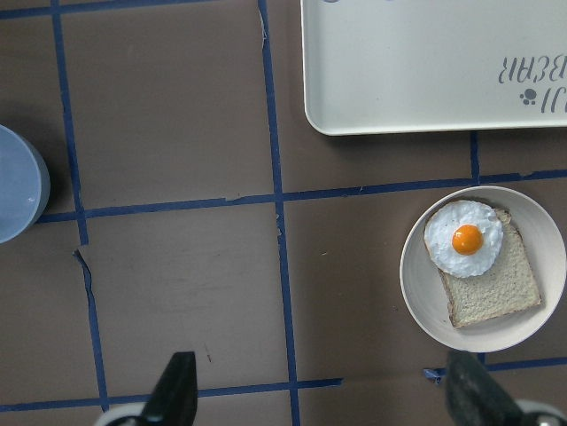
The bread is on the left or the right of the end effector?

right

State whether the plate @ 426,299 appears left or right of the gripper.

right

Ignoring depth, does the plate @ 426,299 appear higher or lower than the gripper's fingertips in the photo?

higher

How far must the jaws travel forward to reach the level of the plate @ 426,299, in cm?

about 33.2 cm

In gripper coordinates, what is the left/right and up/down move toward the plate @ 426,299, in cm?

right by 15.6 cm and down by 8.3 cm

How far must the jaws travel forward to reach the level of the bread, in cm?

about 32.6 cm

